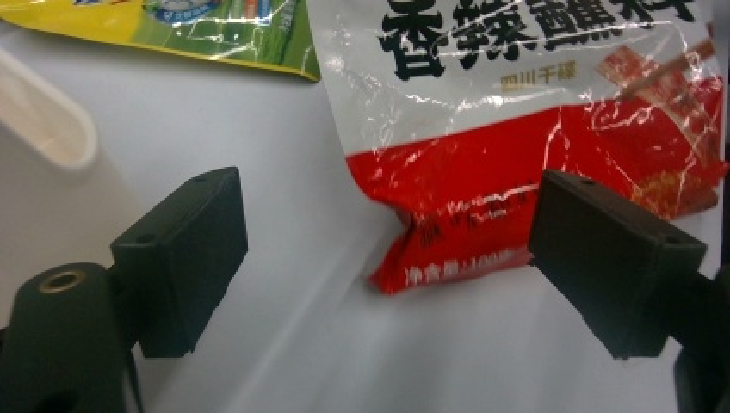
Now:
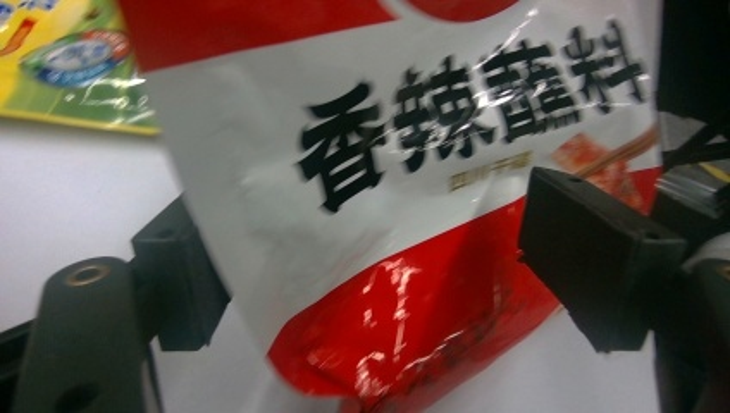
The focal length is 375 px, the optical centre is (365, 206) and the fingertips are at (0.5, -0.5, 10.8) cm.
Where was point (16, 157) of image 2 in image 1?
[138, 82]
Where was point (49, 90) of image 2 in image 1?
[163, 27]
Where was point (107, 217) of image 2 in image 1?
[207, 130]
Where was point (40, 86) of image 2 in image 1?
[157, 24]
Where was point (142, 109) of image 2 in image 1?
[235, 44]
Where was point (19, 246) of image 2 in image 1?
[141, 146]
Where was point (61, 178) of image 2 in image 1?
[171, 99]
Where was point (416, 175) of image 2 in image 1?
[470, 72]
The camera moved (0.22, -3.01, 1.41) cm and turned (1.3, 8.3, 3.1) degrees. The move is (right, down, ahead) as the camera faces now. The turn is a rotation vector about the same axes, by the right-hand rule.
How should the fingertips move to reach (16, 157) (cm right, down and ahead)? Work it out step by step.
Same point in image 1: (138, 82)
Lens distortion: small
Without the rotation = (138, 82) rotated by (-1.3, -8.3, -3.1) degrees = (51, 94)
Shift in y = 94 - 157 = -63 px
Pixels from centre = 94 - 206 = -112 px
Depth = (focal length * move down - pixels from centre * move ahead) / shift = (375 * (-3.01) - (-112) * 1.41) / (-63) = (-1128.75 - (-157.92)) / (-63) = -970.83 / (-63) = 15.4 cm
Right of the camera ≈ -14.5 cm
Down from the camera ≈ -2.1 cm
Offset = (right, down, depth) - fingertips = (-14.5, -2.1, 15.4) - (0.5, -0.5, 10.8) = (-15.0, -1.6, 4.6) cm
Is that point where the fingertips would close? no
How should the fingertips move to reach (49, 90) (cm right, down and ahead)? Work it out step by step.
Same point in image 1: (163, 27)
Lens distortion: small
Without the rotation = (163, 27) rotated by (-1.3, -8.3, -3.1) degrees = (79, 34)
Shift in y = 34 - 90 = -56 px
Pixels from centre = 34 - 206 = -172 px
Depth = (focal length * move down - pixels from centre * move ahead) / shift = (375 * (-3.01) - (-172) * 1.41) / (-56) = (-1128.75 - (-242.52)) / (-56) = -886.23 / (-56) = 15.8 cm
Right of the camera ≈ -13.5 cm
Down from the camera ≈ -5.0 cm
Offset = (right, down, depth) - fingertips = (-13.5, -5.0, 15.8) - (0.5, -0.5, 10.8) = (-14.0, -4.5, 5.0) cm
Is that point where the fingertips would close? no
